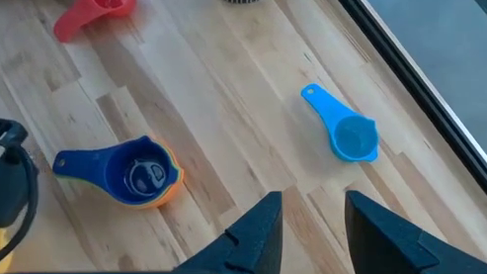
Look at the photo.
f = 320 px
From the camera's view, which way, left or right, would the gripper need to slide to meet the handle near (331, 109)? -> right
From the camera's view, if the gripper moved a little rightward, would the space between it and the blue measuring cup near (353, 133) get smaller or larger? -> smaller
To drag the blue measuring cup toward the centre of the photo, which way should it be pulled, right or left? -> left
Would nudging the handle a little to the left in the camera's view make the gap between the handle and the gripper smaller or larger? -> smaller
